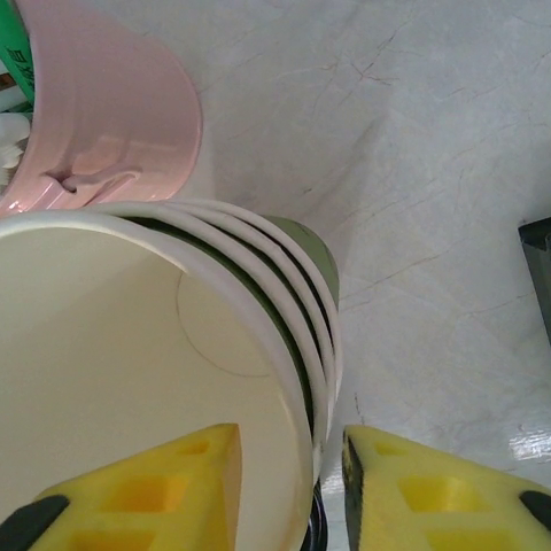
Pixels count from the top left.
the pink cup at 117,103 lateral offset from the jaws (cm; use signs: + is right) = -6.2
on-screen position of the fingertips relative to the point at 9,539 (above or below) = above
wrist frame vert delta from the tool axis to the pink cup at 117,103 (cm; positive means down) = -5.7
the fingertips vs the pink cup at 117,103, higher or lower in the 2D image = lower
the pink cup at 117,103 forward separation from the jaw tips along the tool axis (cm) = 10.5
